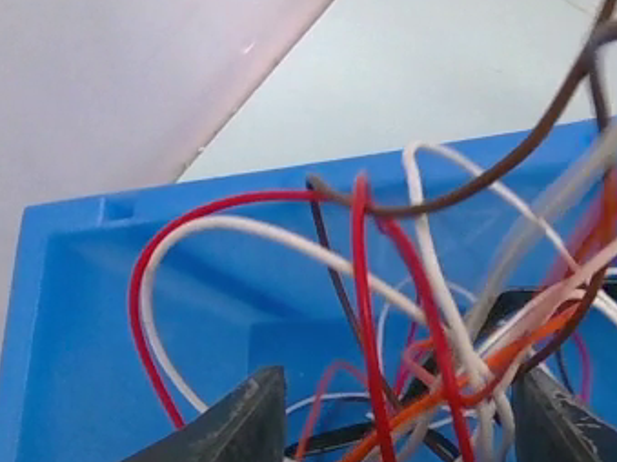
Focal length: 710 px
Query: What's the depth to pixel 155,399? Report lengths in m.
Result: 0.245m
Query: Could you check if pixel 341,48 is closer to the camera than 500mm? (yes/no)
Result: Yes
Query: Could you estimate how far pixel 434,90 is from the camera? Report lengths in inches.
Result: 12.2in
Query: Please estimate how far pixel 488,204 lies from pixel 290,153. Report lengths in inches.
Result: 6.5in
